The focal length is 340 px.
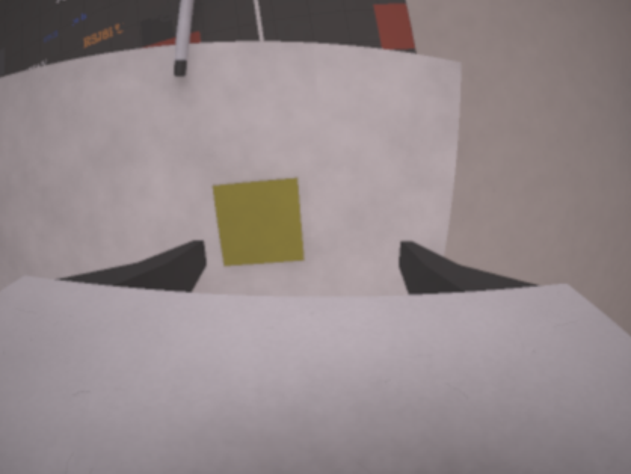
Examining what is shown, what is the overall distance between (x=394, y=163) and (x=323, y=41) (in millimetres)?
114

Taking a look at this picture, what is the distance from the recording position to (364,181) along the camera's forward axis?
0.266 meters

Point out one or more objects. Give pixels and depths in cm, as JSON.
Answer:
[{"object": "pen", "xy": [186, 14], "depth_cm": 20.7}, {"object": "tile", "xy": [258, 222], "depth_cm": 26.7}]

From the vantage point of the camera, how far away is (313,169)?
0.260 m

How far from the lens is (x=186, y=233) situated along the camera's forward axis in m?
0.269

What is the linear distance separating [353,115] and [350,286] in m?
0.145

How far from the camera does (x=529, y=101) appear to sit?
0.971 m

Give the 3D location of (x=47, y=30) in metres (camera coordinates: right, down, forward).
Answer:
(-0.258, -0.192, 0.203)

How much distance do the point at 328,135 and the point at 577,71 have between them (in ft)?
4.505

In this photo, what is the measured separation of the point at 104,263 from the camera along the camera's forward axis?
10.75 inches

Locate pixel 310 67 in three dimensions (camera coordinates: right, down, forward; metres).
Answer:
(-0.004, -0.131, 0.236)

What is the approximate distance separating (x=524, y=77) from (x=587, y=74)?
38.4cm

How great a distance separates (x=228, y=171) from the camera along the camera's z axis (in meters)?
0.257

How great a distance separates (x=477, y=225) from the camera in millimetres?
1095

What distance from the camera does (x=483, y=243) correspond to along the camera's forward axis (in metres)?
1.117
